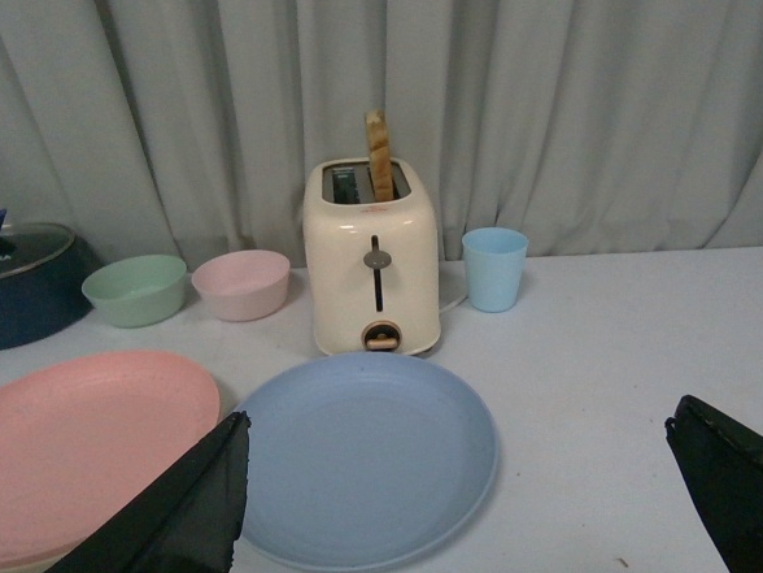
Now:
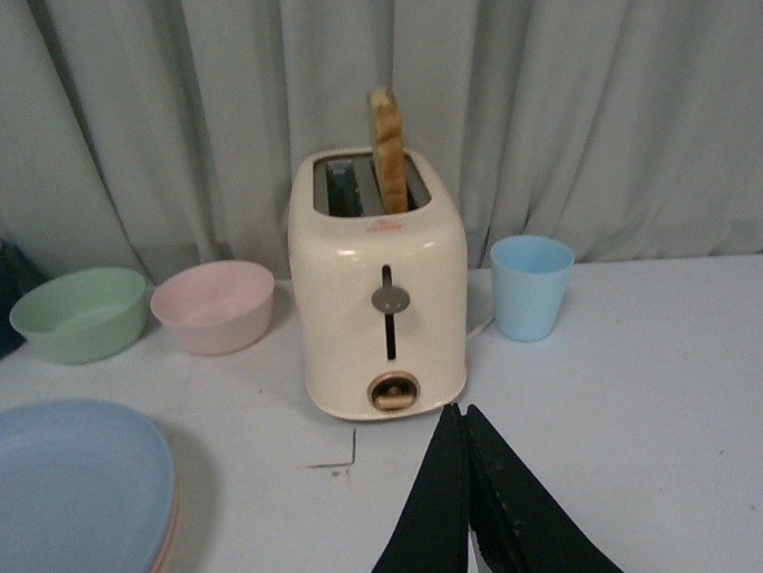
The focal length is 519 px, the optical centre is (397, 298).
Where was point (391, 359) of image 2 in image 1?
[379, 310]
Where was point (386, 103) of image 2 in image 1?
[377, 121]
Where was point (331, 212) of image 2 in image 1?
[335, 201]
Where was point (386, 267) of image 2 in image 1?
[374, 236]
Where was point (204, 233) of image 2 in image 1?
[233, 228]
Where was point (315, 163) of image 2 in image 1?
[324, 168]
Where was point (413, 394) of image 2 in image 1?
[396, 339]
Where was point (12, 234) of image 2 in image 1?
[80, 227]
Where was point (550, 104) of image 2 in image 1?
[510, 123]
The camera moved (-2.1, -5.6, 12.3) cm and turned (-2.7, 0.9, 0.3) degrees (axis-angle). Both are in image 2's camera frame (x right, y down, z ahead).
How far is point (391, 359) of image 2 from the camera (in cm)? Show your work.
In image 1: (379, 310)
Lens distortion: small
Corrected for the turn = (379, 310) rotated by (2.7, -0.9, -0.3) degrees = (371, 286)
Shift in y = 286 - 359 = -73 px
Pixels from centre = 286 - 298 = -12 px
Depth = (focal length * move down - pixels from centre * move ahead) / shift = (519 * (-5.6) - (-12) * 12.3) / (-73) = (-2906.4 - (-147.6)) / (-73) = -2758.8 / (-73) = 37.8 cm
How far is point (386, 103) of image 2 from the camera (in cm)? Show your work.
In image 1: (377, 121)
Lens distortion: small
Corrected for the turn = (377, 121) rotated by (2.7, -0.9, -0.3) degrees = (367, 93)
Shift in x = 367 - 386 = -19 px
Pixels from centre = 367 - 397 = -30 px
Depth = (focal length * move right - pixels from centre * move ahead) / shift = (519 * (-2.1) - (-30) * 12.3) / (-19) = (-1089.9 - (-369)) / (-19) = -720.9 / (-19) = 37.9 cm
